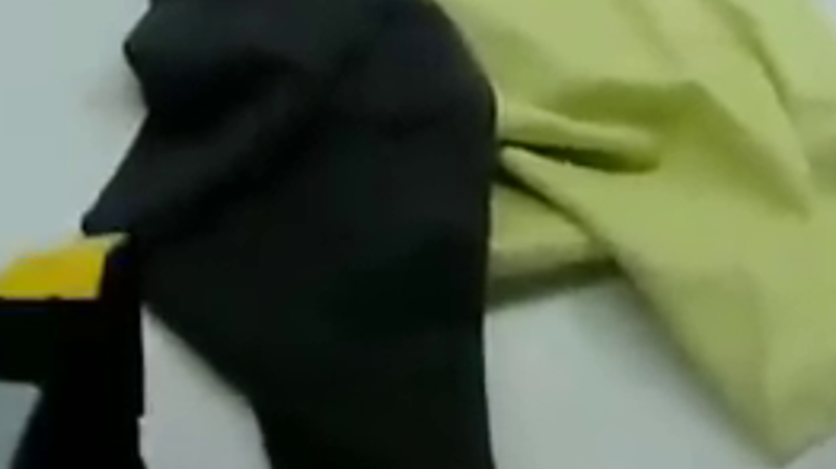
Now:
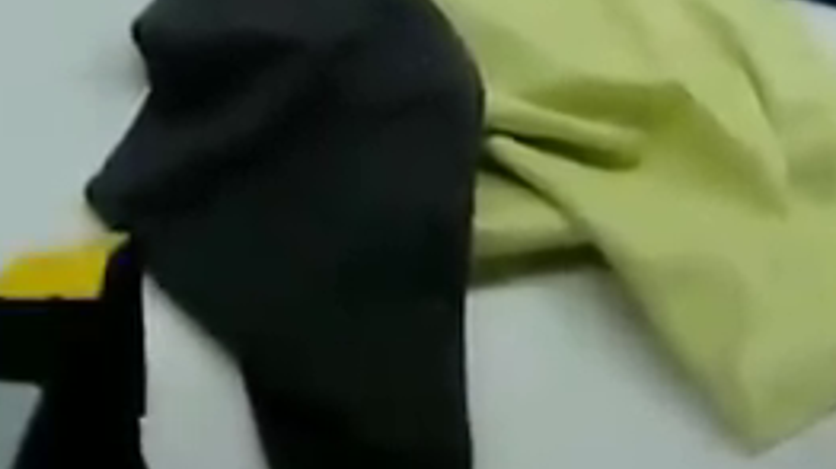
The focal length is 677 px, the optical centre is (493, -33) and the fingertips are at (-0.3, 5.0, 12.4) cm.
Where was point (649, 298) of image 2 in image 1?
[670, 311]
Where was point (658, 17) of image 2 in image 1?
[670, 10]
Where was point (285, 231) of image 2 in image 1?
[292, 258]
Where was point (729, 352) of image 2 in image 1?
[753, 363]
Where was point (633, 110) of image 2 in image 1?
[648, 111]
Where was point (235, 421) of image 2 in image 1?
[249, 460]
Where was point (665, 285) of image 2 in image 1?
[685, 296]
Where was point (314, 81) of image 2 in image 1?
[315, 97]
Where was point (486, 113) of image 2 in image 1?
[498, 123]
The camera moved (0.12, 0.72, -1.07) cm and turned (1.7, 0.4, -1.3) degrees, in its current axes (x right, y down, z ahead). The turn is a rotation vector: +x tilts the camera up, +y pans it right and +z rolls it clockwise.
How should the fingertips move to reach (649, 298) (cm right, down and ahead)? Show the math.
Match in image 1: (670, 311)
Lens distortion: too large to triangulate
Depth by eye ≈ 17.9 cm
Right of the camera ≈ 4.6 cm
Down from the camera ≈ 9.8 cm
Offset = (right, down, depth) − fingertips = (4.6, 9.8, 17.9) − (-0.3, 5.0, 12.4) = (4.9, 4.8, 5.5) cm
Between the fingers? no
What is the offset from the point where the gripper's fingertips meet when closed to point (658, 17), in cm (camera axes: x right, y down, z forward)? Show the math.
Match in image 1: (670, 10)
Lens distortion: small
Without the rotation = (670, 10) rotated by (-1.7, -0.4, 1.3) degrees = (664, 34)
Shift in y = 34 − 17 = 17 px
Pixels from centre = 34 − (-33) = 67 px
Depth = (focal length × move down − pixels from centre × move ahead) ÷ shift = (677 × 0.72 − 67 × (-1.07)) ÷ 17 = (487.44 − (-71.69)) ÷ 17 = 559.13 ÷ 17 = 32.9 cm
Right of the camera ≈ 8.2 cm
Down from the camera ≈ 2.5 cm
Offset = (right, down, depth) − fingertips = (8.2, 2.5, 32.9) − (-0.3, 5.0, 12.4) = (8.5, -2.5, 20.5) cm
Between the fingers? no
